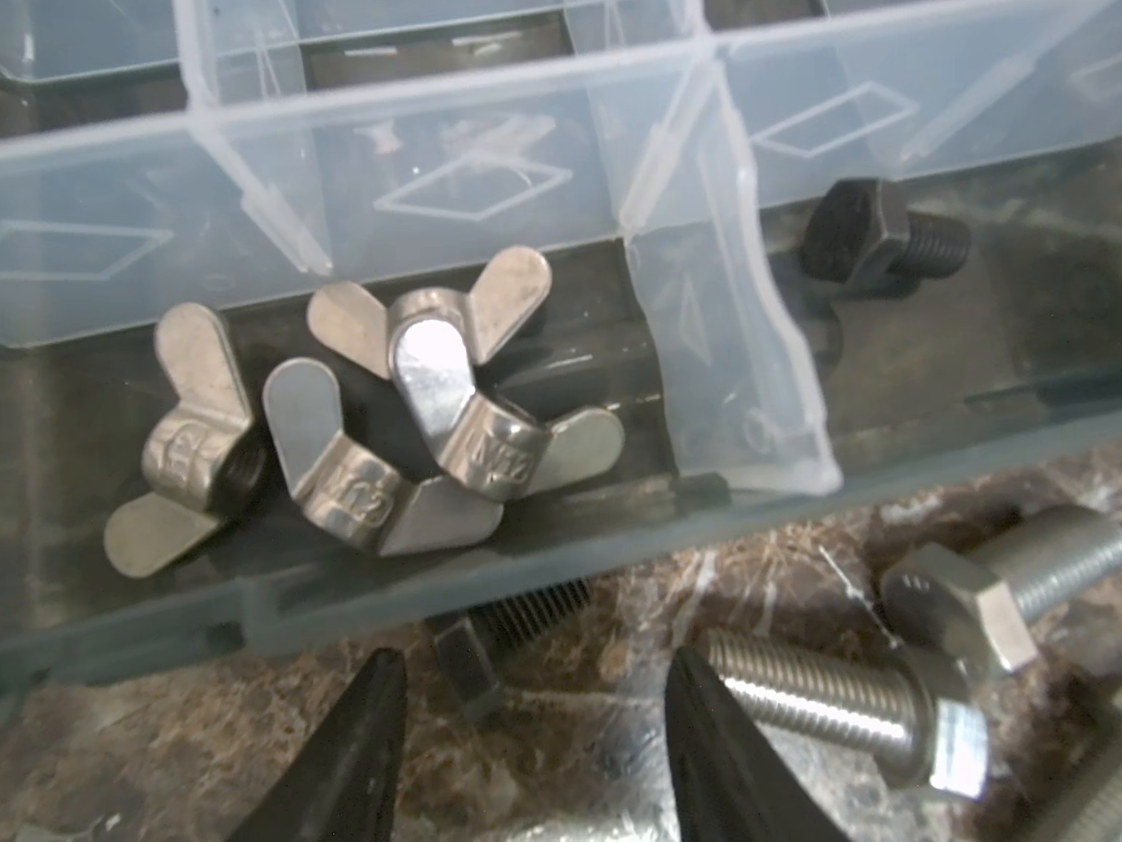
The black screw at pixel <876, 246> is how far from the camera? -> 109 millimeters
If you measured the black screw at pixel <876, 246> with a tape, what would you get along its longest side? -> 33 millimeters
